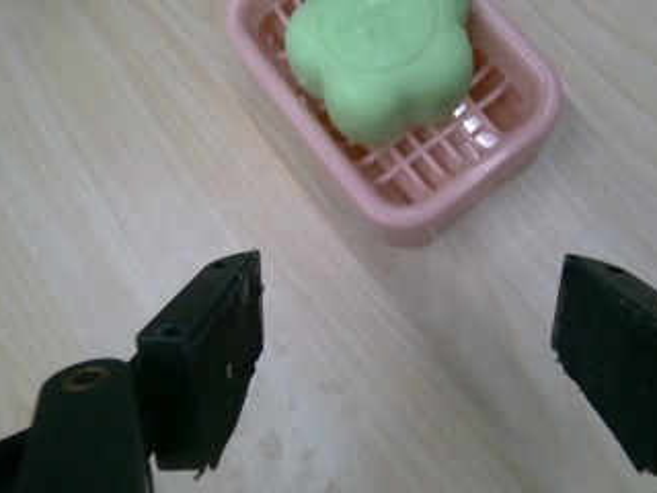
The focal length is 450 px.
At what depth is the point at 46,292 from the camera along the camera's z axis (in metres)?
0.209

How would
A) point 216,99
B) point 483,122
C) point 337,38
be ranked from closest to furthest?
1. point 337,38
2. point 483,122
3. point 216,99

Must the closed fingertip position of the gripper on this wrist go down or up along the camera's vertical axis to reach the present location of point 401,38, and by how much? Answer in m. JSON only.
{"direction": "up", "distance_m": 0.073}

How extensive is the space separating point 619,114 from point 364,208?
0.379 ft

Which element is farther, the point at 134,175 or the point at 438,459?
the point at 134,175

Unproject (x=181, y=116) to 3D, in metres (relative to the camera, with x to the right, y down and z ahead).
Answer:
(-0.067, -0.060, 0.211)

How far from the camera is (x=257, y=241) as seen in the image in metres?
0.194

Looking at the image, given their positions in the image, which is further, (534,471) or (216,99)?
(216,99)

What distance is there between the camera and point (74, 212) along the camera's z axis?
0.213 metres

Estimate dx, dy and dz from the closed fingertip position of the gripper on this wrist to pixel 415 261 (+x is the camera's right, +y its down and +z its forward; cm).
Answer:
(1.8, 0.0, 6.8)

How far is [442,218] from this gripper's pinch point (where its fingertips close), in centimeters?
5.1

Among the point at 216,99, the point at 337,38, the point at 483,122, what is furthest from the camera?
the point at 216,99

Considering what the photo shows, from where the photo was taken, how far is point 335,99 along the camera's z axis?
14.7 cm

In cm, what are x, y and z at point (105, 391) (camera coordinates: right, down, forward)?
(-3.0, 2.0, 6.4)

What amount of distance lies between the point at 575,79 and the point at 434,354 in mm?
129

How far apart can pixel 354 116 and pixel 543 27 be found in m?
0.106

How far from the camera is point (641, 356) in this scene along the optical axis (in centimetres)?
6.7

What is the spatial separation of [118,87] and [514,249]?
0.643 feet

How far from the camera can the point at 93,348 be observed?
0.658 ft

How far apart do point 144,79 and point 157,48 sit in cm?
1.6

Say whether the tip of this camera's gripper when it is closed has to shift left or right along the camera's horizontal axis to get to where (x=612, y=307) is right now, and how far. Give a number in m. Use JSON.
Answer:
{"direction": "right", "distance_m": 0.032}

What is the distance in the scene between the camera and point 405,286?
17.9 cm

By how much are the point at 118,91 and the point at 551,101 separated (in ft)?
0.629

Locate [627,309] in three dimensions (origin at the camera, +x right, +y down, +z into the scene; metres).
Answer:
(0.050, 0.011, 0.071)

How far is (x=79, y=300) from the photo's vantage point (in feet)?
0.675

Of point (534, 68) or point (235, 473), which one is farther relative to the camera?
point (235, 473)

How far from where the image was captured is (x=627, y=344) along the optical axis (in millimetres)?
71
